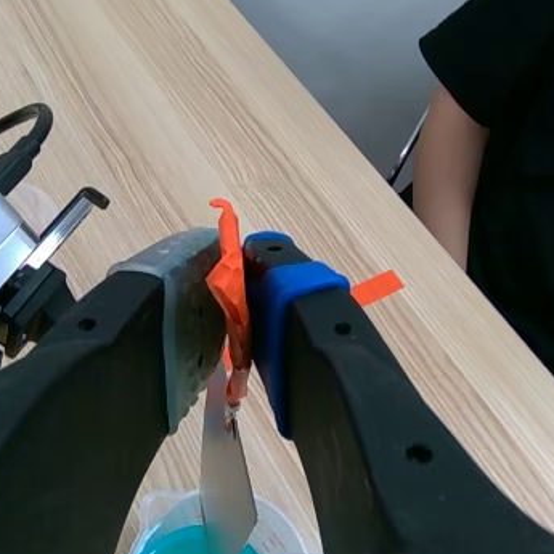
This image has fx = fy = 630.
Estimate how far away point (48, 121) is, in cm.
23.5
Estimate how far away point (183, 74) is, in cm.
64.1
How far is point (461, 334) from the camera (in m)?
0.526
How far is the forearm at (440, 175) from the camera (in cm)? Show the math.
Actual size ≈ 7.4 cm
Edge pixels: (415, 172), (476, 181)
Apparent size = √((476 − 415)² + (181 − 172)²) = 62 px
Depth = focal length × actual size ÷ apparent size = 630 × 7.4 ÷ 62 = 75.2 cm
